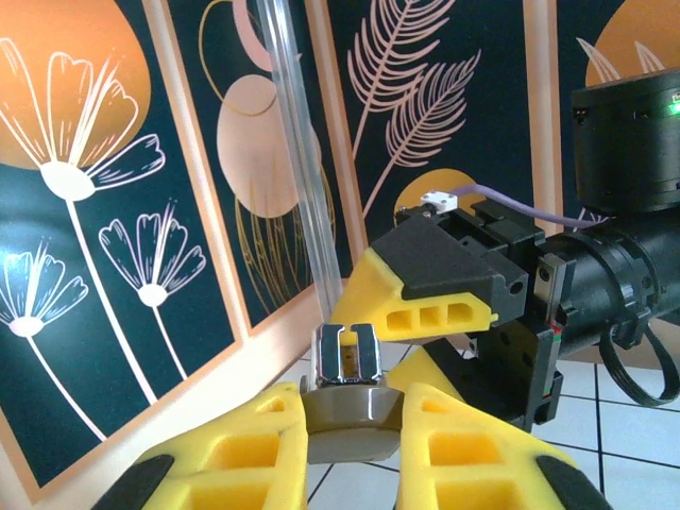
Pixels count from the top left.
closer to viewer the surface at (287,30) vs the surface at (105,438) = The surface at (105,438).
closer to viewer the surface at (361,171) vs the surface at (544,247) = The surface at (544,247).
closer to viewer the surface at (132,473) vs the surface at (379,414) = The surface at (132,473).
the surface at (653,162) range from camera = 188 mm.
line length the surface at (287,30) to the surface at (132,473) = 829 mm.
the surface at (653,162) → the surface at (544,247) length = 68 mm.
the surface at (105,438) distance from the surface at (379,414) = 536 mm.
